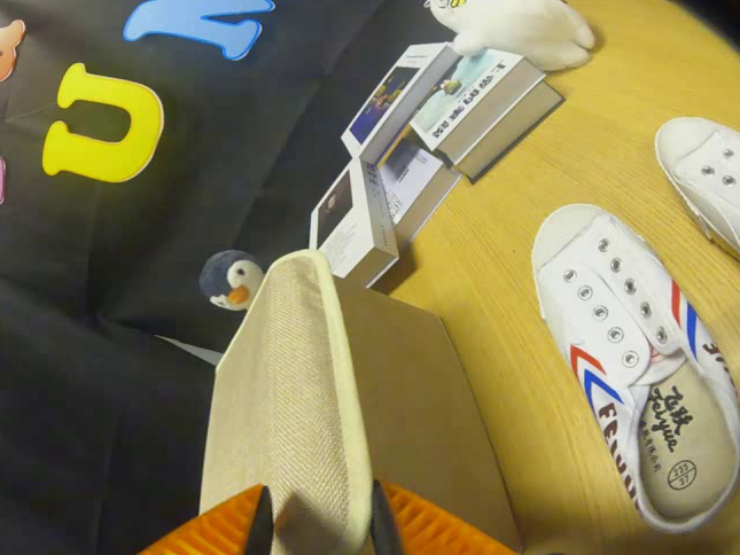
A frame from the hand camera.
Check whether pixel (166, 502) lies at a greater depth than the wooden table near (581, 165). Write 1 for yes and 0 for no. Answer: 1
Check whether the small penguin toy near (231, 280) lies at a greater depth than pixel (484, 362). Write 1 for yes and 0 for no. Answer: 1
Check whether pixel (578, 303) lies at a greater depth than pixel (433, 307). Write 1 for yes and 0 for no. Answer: 0
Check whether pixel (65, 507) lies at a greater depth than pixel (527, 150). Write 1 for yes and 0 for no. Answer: 1
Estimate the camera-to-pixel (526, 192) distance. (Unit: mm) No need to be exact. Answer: 350 mm
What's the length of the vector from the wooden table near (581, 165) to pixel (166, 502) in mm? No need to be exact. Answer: 1061 mm
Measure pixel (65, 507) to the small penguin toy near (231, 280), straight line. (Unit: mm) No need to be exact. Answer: 715 mm
